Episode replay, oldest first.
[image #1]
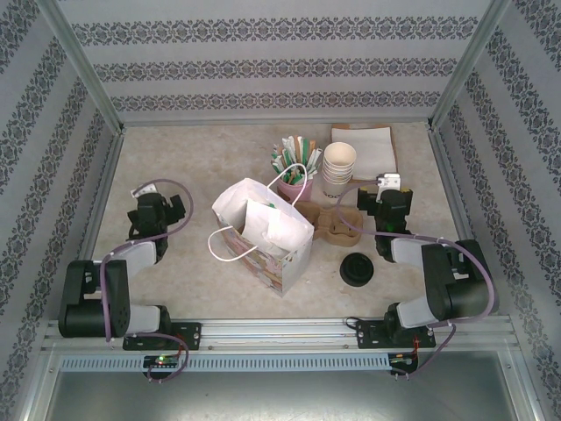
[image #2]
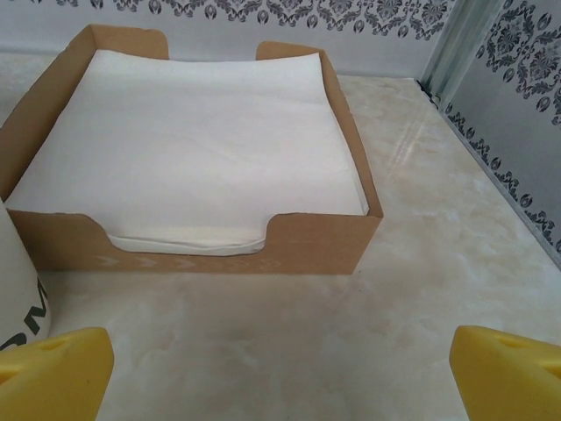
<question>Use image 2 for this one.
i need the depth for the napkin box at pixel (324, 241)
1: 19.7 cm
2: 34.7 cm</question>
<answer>1</answer>
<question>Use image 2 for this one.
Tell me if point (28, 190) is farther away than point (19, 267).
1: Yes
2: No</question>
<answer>1</answer>
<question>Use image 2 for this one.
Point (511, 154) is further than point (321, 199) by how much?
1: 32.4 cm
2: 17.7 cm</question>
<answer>2</answer>
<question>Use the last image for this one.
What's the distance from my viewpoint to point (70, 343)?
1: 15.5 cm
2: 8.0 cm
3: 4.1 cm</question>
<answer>2</answer>
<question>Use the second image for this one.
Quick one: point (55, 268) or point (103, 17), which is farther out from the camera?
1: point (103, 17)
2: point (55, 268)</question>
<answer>1</answer>
